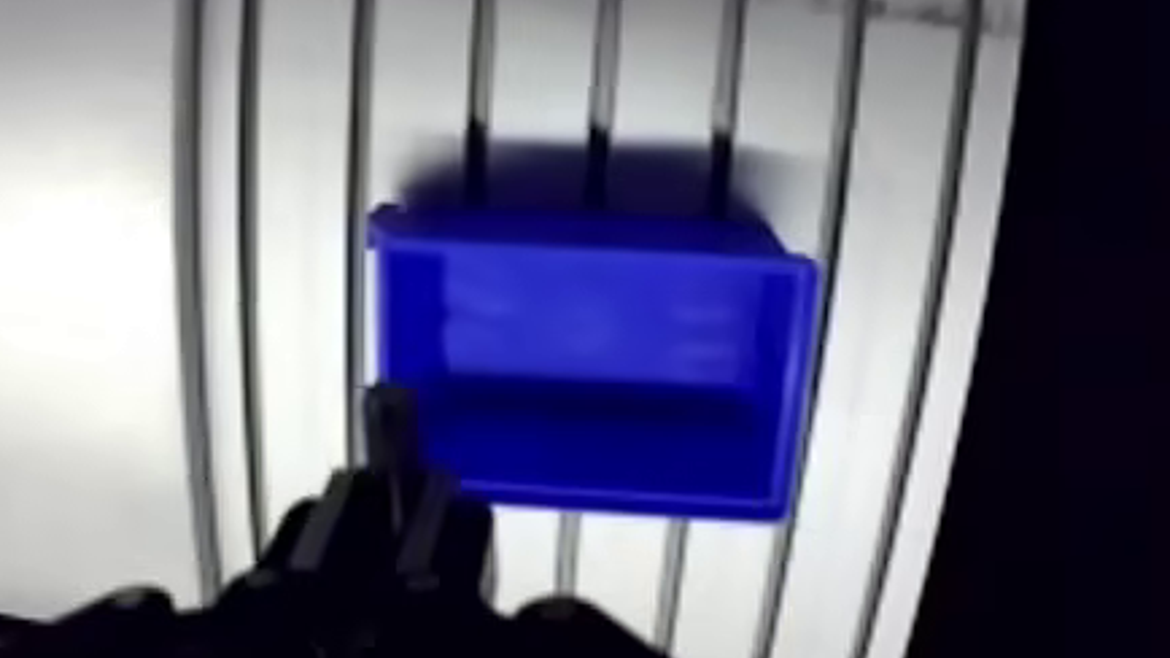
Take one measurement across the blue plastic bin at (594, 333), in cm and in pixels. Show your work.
True size ≈ 16.7 cm
Edge pixels: (382, 349), (804, 374)
Apparent size = √((804 - 382)² + (374 - 349)²) = 423 px
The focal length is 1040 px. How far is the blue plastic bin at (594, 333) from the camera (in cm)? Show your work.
Depth = focal length · true size / apparent size = 1040 · 16.7 / 423 = 41.1 cm
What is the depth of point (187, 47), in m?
0.40
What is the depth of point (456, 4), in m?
0.40
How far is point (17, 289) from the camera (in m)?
0.43
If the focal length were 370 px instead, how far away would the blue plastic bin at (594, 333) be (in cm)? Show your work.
Depth = focal length · true size / apparent size = 370 · 16.7 / 423 = 14.6 cm
